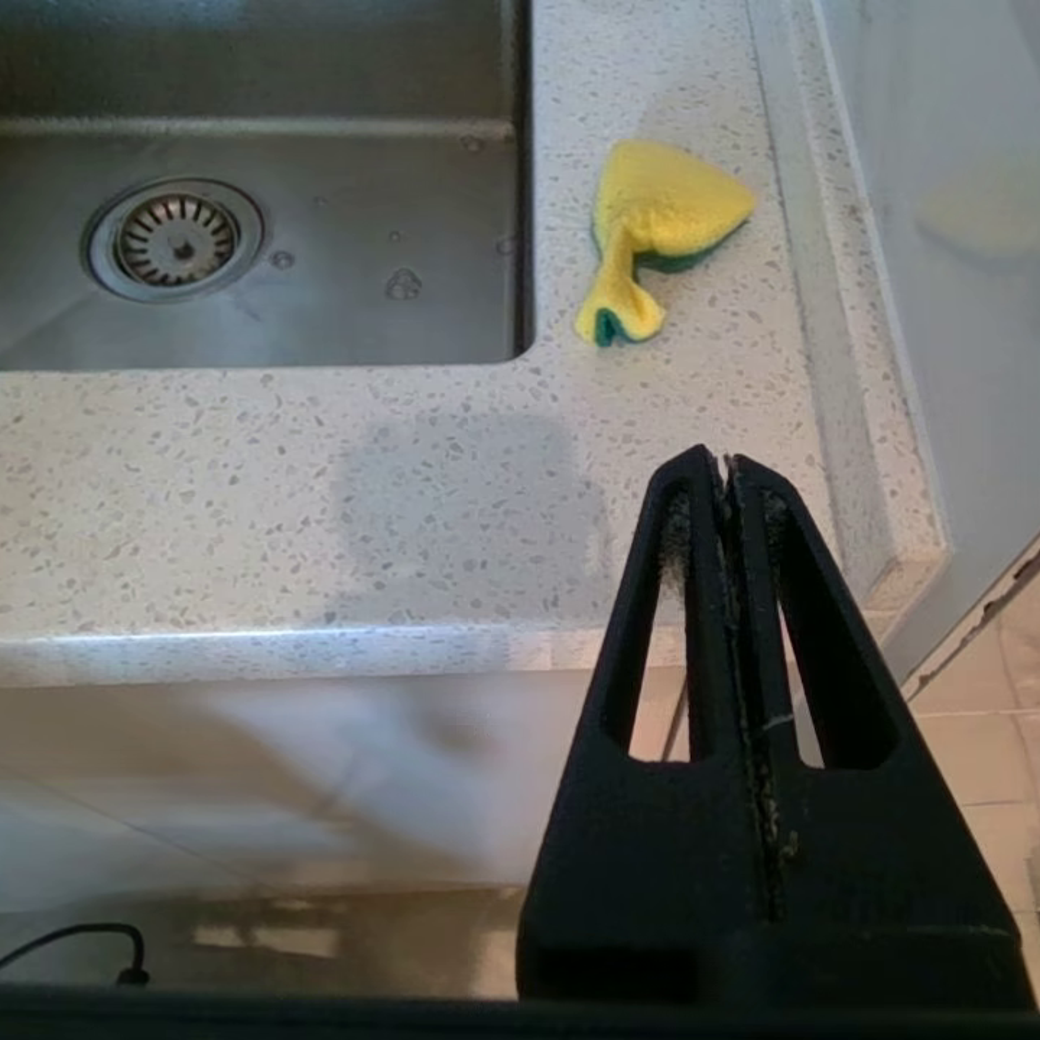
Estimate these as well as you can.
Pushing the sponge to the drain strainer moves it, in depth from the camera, farther
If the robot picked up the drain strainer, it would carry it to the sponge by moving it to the right in the frame.
